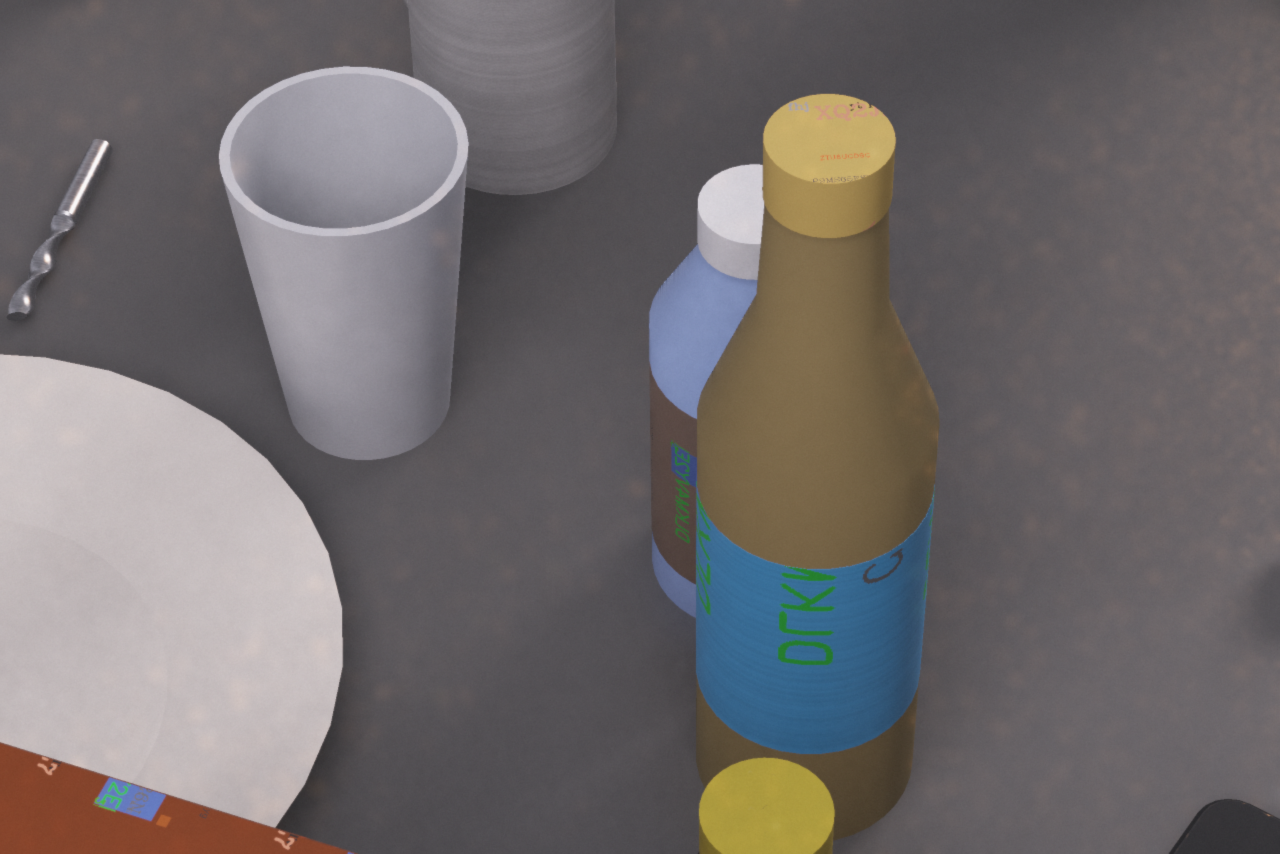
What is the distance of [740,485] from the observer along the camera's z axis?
0.823 m

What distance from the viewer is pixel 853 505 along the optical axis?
818 millimetres

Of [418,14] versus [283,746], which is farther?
[418,14]

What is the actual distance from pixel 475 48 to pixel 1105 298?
211 mm

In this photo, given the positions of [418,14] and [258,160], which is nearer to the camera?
[258,160]

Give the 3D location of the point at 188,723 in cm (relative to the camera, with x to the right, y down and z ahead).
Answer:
(-12.5, 8.2, 94.0)

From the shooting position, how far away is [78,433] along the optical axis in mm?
1005

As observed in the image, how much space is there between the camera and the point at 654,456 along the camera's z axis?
3.100 feet

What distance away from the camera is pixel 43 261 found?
106.6 centimetres

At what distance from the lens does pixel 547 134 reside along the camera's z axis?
1.076 meters

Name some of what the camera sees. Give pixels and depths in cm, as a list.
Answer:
- cup [357, 284]: 94.9 cm

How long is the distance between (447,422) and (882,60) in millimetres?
215

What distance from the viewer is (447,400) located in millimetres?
1023

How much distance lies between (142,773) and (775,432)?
22.8 cm

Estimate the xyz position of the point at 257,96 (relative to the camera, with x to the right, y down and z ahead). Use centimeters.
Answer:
(-11.0, -9.5, 97.1)

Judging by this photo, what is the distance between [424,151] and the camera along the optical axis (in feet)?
3.233

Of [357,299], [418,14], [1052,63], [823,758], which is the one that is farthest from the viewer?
[1052,63]

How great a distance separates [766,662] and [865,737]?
4.2 centimetres
